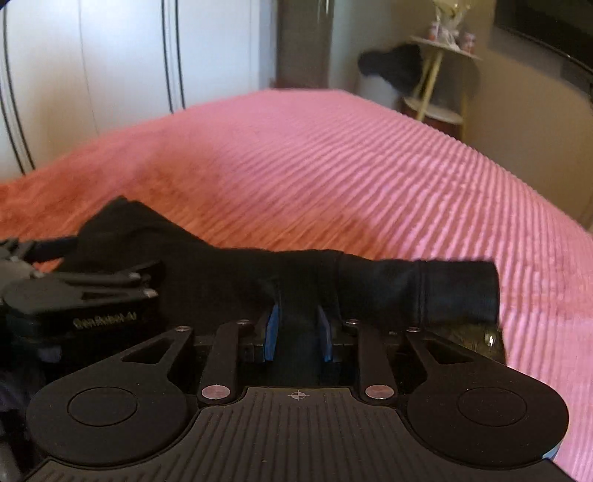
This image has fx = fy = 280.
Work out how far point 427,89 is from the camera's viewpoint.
about 1218 mm
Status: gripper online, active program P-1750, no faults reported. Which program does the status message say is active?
The active program is P-1750.
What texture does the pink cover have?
Ribbed, with raised parallel lines
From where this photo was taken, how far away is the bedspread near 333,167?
about 341 mm
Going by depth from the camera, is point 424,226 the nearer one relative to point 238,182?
yep
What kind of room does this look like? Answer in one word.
Bedroom
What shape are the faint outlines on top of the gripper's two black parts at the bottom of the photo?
Round, like circles
